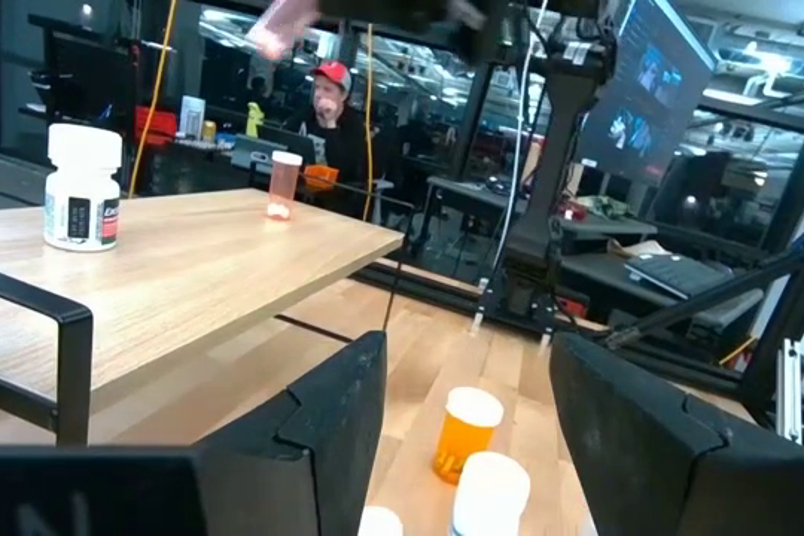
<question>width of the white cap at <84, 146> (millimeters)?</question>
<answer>22 millimeters</answer>
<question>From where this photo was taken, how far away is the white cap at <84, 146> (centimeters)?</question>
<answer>26.1 centimeters</answer>
